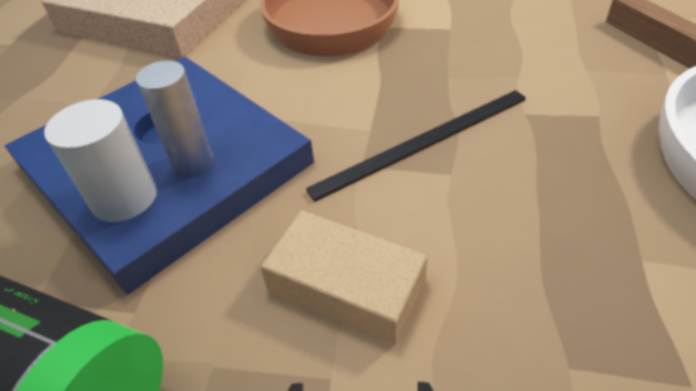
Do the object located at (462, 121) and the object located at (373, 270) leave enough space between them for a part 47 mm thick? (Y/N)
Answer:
N
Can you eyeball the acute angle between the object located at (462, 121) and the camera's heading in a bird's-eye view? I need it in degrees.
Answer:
62
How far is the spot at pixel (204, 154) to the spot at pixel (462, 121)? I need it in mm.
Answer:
155
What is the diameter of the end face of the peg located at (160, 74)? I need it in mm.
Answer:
22
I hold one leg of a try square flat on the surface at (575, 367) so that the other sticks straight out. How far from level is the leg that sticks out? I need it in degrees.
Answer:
90
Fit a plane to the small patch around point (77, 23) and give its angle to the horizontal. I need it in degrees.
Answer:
90
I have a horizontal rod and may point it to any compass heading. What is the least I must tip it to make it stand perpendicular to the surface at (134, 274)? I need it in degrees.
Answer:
0
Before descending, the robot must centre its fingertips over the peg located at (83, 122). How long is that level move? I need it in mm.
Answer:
184
